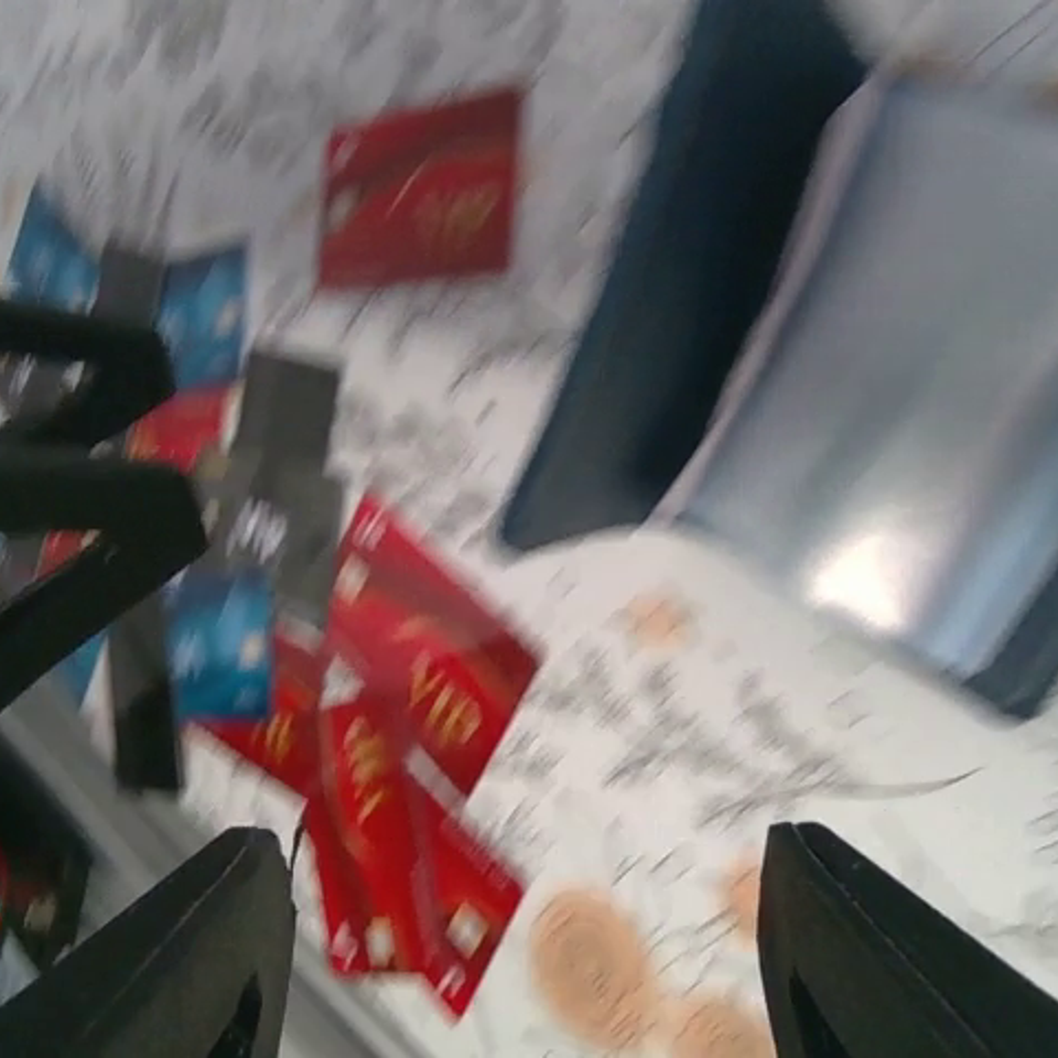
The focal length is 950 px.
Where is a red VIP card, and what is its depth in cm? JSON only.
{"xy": [426, 164], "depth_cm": 28.0}
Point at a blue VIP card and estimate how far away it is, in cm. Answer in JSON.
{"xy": [219, 607], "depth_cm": 34.5}
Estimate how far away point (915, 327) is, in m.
0.18
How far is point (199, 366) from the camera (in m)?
0.36
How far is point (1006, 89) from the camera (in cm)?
17.9
